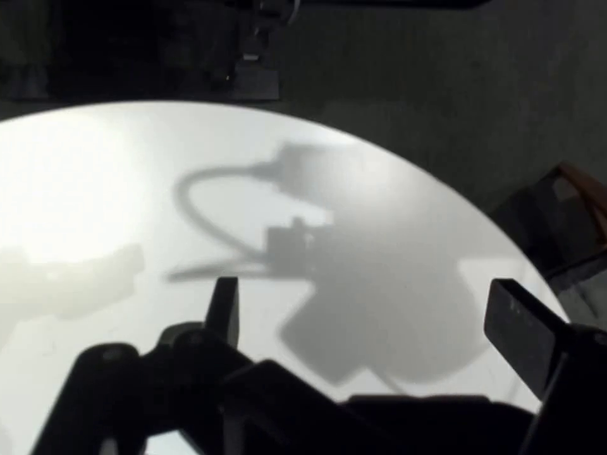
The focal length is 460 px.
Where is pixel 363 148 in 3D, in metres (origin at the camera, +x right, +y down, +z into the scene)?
(0.057, -0.076, 0.449)

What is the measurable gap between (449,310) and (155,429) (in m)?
0.42

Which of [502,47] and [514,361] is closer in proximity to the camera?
[514,361]

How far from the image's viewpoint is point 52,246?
391mm

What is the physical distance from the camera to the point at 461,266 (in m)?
0.49

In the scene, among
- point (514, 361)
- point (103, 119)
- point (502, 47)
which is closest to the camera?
point (514, 361)

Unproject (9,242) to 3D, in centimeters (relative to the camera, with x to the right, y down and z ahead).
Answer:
(-25.1, 1.3, 38.2)

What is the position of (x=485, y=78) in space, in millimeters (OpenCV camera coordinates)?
(493, -404, 1293)

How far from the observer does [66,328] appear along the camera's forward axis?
0.40 meters

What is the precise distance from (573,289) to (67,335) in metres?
1.00

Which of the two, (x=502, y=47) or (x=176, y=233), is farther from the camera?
(x=502, y=47)

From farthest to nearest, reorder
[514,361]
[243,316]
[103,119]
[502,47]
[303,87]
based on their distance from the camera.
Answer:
[502,47] > [303,87] > [243,316] > [103,119] > [514,361]

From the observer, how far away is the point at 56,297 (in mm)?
396

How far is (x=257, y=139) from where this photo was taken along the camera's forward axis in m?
0.43

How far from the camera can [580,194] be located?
1.26 m

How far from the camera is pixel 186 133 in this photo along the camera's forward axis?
412mm

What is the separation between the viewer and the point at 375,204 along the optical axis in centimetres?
45.9

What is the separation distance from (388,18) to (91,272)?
3.597 feet

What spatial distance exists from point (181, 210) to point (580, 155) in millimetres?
1333

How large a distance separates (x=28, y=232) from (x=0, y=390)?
0.14 metres

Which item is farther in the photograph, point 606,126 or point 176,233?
point 606,126

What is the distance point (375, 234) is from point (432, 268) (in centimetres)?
7.2

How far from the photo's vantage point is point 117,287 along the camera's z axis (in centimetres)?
40.8
